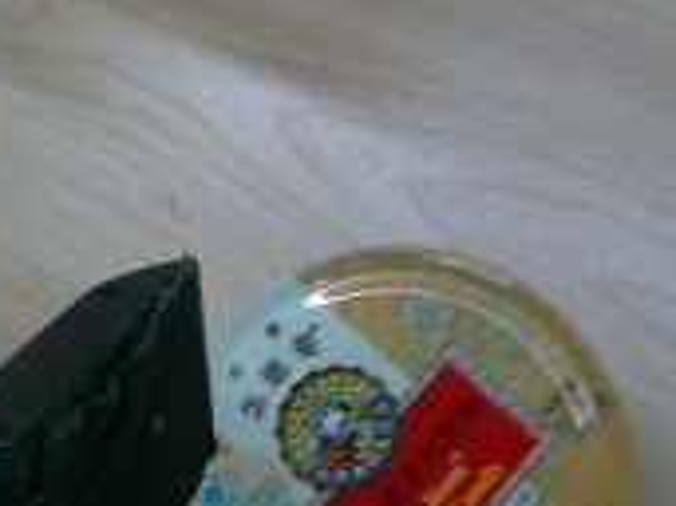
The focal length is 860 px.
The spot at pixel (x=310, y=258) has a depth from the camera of 6.3 inches.
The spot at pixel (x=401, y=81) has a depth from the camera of 6.5 inches.
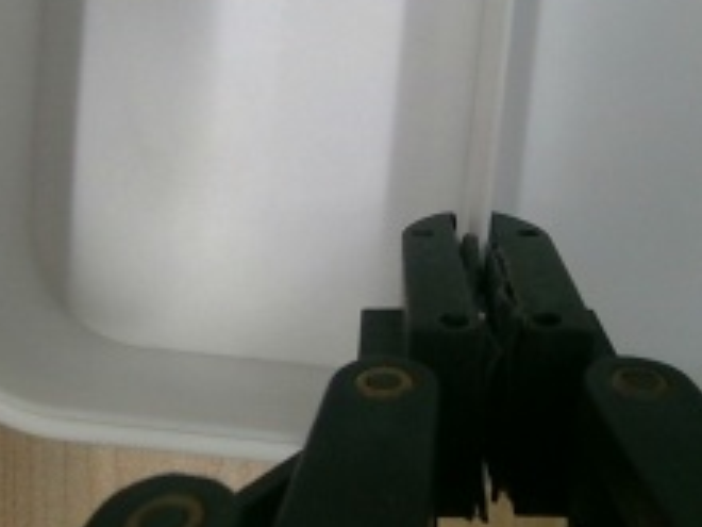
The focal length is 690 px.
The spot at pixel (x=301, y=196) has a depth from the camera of 4.5 inches.
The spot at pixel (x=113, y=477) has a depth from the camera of 5.2 inches.
